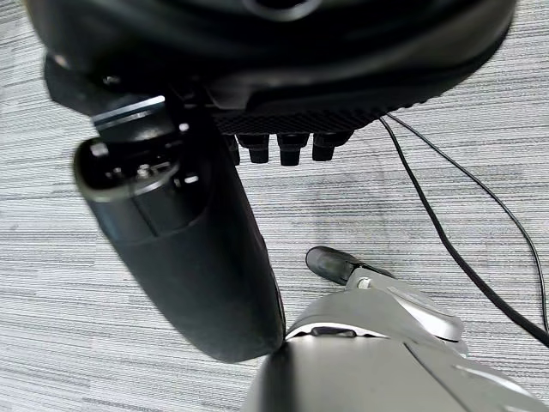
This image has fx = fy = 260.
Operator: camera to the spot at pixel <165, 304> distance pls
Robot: 7 centimetres
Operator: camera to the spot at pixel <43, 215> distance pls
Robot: 84 centimetres
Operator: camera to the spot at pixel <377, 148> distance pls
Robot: 62 centimetres
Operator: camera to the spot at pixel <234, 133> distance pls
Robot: 8 centimetres
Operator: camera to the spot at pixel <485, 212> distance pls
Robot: 56 centimetres
